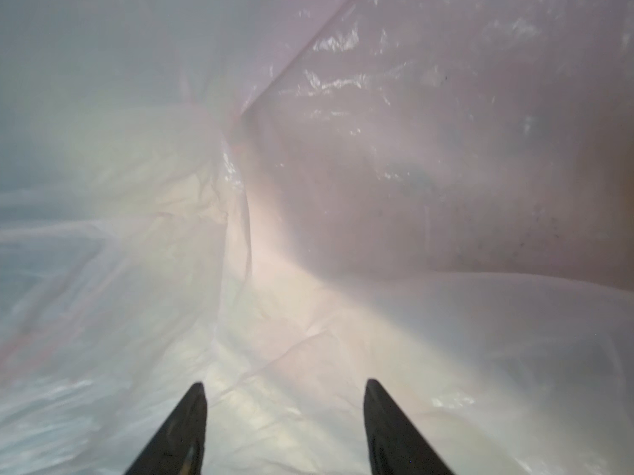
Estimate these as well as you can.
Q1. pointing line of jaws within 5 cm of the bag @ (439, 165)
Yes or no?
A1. No.

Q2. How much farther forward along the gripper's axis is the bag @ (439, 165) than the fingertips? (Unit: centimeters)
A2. 12.3 cm forward.

